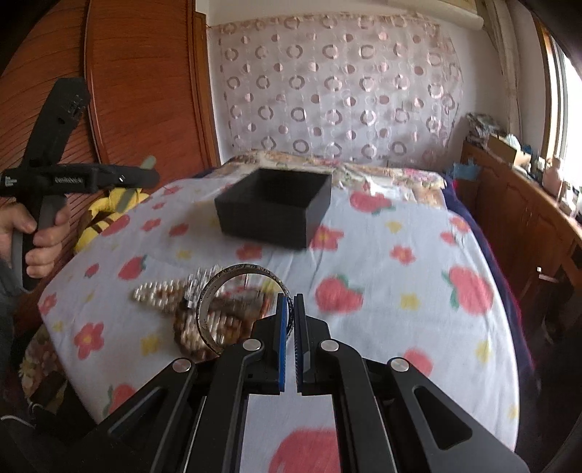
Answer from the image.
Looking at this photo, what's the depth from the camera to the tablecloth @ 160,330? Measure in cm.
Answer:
18.6 cm.
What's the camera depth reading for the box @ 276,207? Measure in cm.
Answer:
24.6 cm.
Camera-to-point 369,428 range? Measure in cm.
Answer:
3.9 cm.
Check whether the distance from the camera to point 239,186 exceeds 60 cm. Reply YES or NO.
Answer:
NO.
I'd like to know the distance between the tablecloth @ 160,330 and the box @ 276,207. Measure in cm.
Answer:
18.2 cm.
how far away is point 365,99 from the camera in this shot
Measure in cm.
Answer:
156.8 cm.
